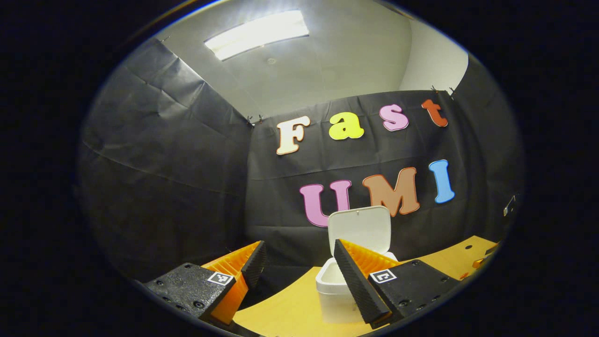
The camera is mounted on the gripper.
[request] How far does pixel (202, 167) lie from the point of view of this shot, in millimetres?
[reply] The camera is 592 mm from pixel (202, 167).
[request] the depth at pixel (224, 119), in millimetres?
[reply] Around 772 mm.
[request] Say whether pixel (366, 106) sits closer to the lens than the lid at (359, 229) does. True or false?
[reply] false
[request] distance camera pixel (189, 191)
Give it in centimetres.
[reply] I'd say 49.3 cm.
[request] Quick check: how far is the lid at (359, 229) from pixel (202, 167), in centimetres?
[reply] Looks like 69.2 cm.
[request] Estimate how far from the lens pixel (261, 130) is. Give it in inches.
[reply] Roughly 43.1 in from the viewpoint.
